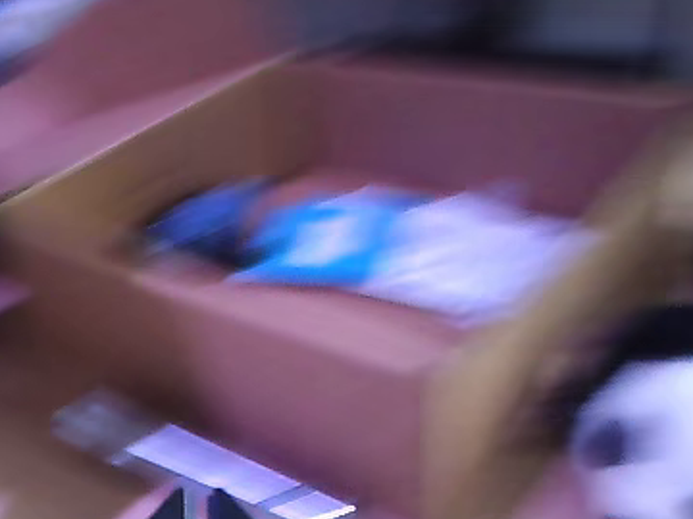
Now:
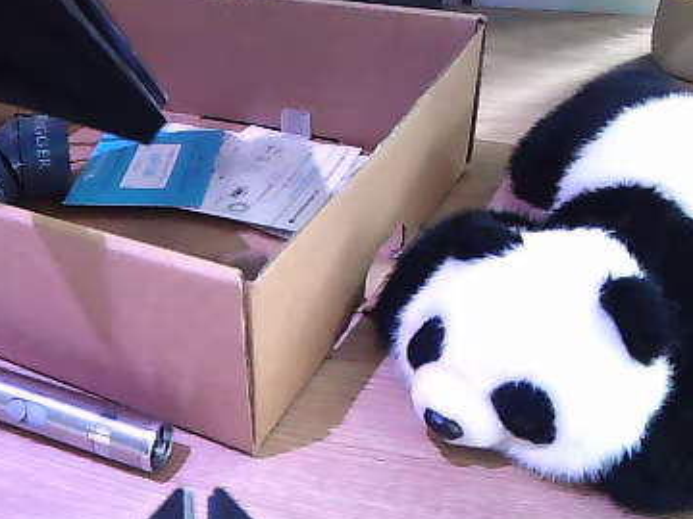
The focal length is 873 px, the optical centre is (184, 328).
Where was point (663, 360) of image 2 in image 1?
out of view
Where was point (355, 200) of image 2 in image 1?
[534, 295]
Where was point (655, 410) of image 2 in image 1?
out of view
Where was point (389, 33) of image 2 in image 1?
[572, 119]
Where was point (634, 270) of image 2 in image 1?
out of view
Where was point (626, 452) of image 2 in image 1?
out of view
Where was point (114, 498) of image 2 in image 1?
out of view
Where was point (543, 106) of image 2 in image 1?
out of view
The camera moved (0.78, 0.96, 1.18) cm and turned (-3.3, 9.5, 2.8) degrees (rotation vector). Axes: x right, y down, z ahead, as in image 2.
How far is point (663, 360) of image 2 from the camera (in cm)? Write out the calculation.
In image 1: out of view, so can't triangulate
Depth by eye ≈ 23.2 cm
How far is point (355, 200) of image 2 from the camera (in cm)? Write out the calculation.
In image 1: (534, 295)
Lens distortion: small
Corrected for the turn = (534, 295) rotated by (3.3, -9.5, -2.8) degrees = (373, 234)
Parallax in y = 234 − 200 = 34 px
Pixels from centre = 234 − 328 = -94 px
Depth = (focal length × move down − pixels from centre × move ahead) ÷ parallax = (873 × 0.96 − (-94) × 1.18) ÷ 34 = (838.08 − (-110.92)) ÷ 34 = 949 ÷ 34 = 27.9 cm
